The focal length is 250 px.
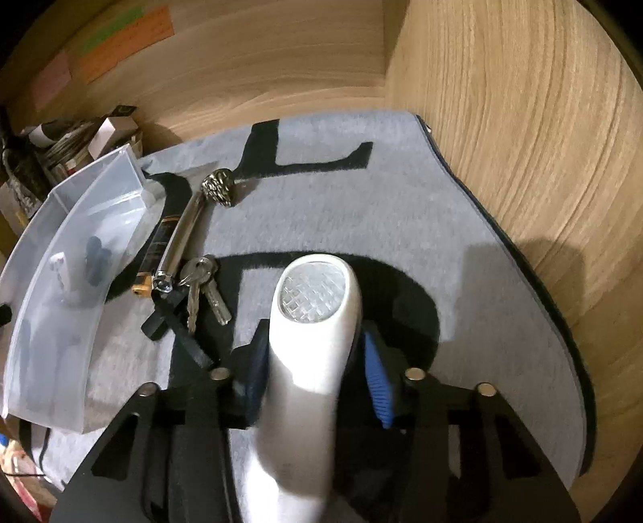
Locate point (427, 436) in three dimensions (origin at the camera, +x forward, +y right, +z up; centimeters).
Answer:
(4.9, 3.0, -4.5)

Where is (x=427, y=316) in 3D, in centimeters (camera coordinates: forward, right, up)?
(12.5, 6.2, -2.7)

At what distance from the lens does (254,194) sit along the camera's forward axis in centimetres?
21.3

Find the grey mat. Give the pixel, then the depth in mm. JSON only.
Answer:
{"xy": [402, 225], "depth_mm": 171}

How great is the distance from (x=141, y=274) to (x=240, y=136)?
234mm

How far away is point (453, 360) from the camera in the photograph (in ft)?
0.353

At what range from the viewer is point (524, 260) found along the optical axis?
122 millimetres

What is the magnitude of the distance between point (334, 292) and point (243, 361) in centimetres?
4.8

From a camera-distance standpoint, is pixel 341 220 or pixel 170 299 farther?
pixel 341 220

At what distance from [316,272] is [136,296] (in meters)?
0.146

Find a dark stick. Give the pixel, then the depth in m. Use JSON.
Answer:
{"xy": [157, 250], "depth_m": 0.169}

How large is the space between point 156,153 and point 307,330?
0.383 m

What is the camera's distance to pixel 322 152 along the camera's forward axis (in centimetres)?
24.7

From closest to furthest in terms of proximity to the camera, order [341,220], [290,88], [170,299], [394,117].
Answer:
[170,299] → [341,220] → [394,117] → [290,88]

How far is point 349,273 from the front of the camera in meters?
0.109

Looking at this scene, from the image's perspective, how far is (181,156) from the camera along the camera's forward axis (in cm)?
29.0

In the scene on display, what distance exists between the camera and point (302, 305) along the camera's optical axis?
10.5 centimetres

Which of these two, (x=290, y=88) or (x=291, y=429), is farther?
(x=290, y=88)

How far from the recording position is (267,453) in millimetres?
73

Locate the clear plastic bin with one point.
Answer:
(48, 290)

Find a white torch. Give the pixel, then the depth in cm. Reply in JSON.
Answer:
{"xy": [312, 342], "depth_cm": 9.3}
